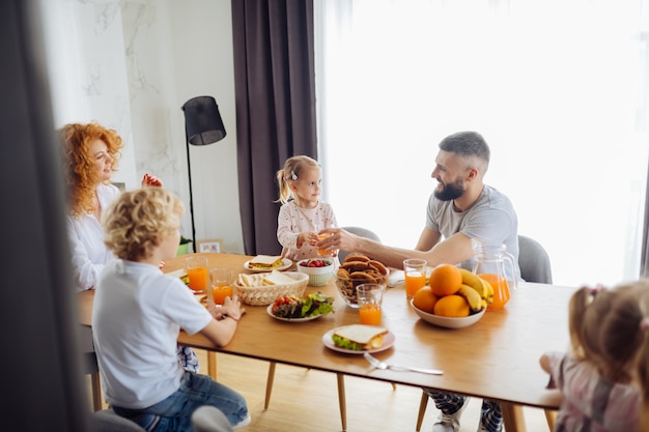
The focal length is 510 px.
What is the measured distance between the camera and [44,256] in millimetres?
233

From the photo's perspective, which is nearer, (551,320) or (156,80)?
(551,320)

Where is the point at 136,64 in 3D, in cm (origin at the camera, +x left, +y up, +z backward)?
(150, 120, -402)

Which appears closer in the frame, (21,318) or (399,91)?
(21,318)

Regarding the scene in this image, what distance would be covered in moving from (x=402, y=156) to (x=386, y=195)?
310 millimetres

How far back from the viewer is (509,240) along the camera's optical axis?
7.52ft

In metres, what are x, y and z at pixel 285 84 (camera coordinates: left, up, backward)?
(0.29, 0.99, -3.80)

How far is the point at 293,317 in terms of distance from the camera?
5.31 feet

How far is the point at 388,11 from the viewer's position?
3488mm

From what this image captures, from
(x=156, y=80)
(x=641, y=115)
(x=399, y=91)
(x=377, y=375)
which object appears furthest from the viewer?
(x=156, y=80)

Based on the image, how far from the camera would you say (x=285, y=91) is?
381 cm

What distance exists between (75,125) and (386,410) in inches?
79.5

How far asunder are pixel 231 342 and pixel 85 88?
2.93 m

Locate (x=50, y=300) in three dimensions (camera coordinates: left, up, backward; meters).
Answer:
(0.13, -0.04, -0.24)

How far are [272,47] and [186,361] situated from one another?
2.41 m

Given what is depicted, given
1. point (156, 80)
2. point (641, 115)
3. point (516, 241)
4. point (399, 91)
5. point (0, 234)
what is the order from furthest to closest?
1. point (156, 80)
2. point (399, 91)
3. point (641, 115)
4. point (516, 241)
5. point (0, 234)

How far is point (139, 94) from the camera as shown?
4059 mm

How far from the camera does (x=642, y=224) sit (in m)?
2.92

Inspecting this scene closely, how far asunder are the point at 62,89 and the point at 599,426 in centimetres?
364

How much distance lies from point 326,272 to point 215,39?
2.90 metres

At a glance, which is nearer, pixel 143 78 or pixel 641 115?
pixel 641 115

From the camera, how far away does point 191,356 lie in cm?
224

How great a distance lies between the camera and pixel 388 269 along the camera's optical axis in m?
1.97
